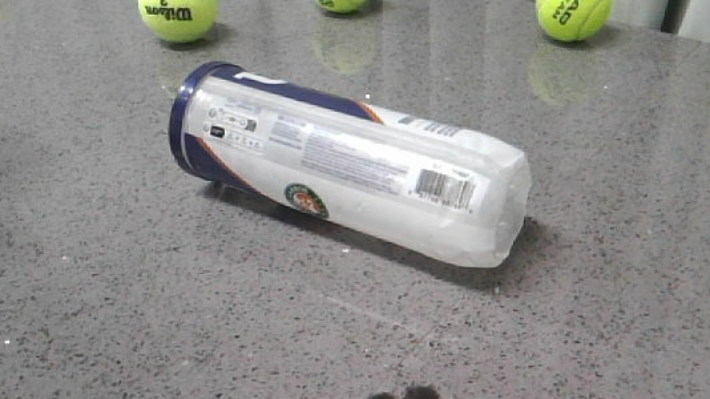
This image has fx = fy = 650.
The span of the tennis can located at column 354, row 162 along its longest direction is 8.8 inches.
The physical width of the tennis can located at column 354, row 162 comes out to 2.8 inches.
